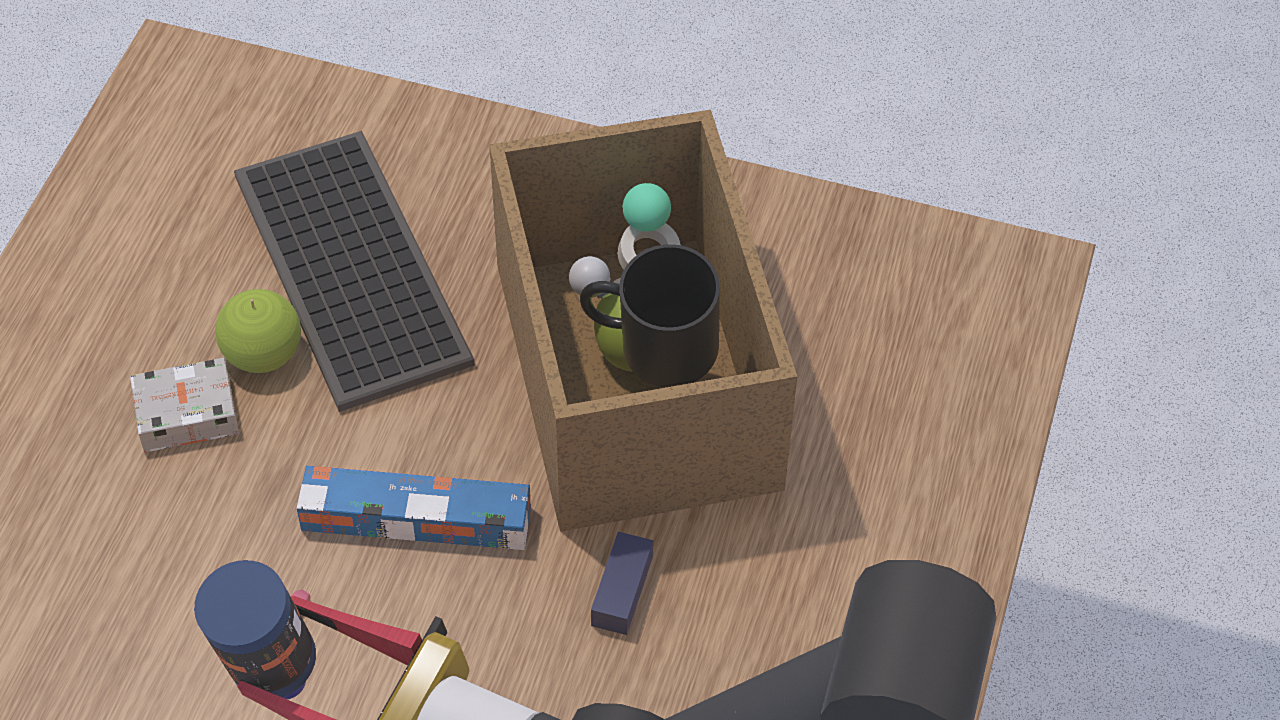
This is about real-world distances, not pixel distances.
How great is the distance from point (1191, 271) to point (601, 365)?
1171 millimetres

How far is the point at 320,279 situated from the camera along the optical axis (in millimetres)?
2096

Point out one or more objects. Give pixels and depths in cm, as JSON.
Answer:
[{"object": "box", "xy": [414, 507], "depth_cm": 192.5}]

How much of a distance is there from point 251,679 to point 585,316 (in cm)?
60.8

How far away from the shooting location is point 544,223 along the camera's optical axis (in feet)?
6.813

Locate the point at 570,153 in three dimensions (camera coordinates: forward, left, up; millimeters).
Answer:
(2007, 61, 183)

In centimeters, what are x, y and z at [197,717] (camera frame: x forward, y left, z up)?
(184.8, 36.0, -29.1)

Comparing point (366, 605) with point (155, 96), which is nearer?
point (366, 605)

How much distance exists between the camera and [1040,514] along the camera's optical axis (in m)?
2.725

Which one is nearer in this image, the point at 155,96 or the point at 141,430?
the point at 141,430

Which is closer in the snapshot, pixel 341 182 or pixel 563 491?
pixel 563 491

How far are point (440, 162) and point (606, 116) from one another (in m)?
0.918

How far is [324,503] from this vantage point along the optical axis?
1927mm

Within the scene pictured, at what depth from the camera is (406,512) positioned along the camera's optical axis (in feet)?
6.307

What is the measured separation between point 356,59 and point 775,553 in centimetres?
144.0

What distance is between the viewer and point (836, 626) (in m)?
1.903

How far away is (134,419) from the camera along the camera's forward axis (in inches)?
79.59

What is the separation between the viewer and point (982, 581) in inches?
76.00
